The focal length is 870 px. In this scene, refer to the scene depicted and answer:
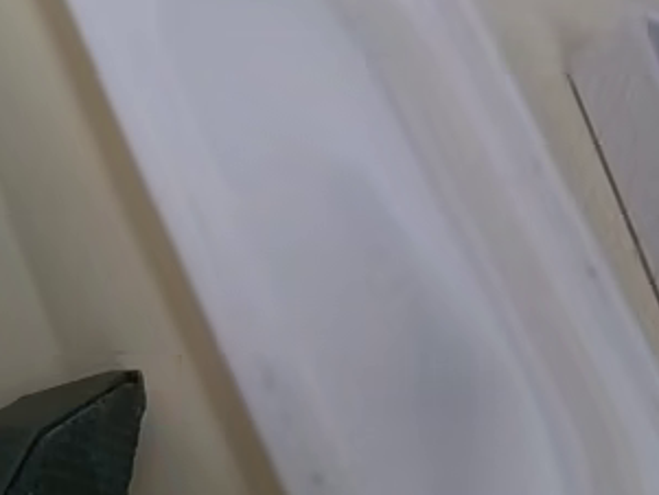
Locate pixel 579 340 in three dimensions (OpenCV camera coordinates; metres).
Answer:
(0.046, 0.017, 0.157)

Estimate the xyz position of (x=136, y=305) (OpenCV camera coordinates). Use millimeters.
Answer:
(-24, 7, 109)

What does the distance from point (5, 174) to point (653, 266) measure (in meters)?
0.139

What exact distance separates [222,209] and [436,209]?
0.046m

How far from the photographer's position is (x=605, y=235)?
18.5 centimetres

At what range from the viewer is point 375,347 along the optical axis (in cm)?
12.7

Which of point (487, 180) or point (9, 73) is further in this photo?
point (487, 180)

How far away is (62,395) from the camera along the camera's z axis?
0.287 ft

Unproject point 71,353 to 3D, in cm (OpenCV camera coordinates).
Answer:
(-3.1, 1.3, 10.3)

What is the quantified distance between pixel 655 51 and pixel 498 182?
0.225ft

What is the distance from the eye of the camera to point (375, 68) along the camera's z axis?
0.534 feet

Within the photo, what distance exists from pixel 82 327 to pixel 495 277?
3.03 inches

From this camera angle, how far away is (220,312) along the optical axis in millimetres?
114

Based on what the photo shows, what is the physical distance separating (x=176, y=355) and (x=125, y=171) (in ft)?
0.088

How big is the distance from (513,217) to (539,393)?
0.035m

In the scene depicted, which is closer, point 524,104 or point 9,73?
point 9,73

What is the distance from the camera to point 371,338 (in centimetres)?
12.7

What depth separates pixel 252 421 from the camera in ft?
0.355

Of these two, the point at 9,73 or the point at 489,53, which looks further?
the point at 489,53

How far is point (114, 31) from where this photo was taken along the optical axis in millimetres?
128

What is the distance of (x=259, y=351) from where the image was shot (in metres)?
0.114
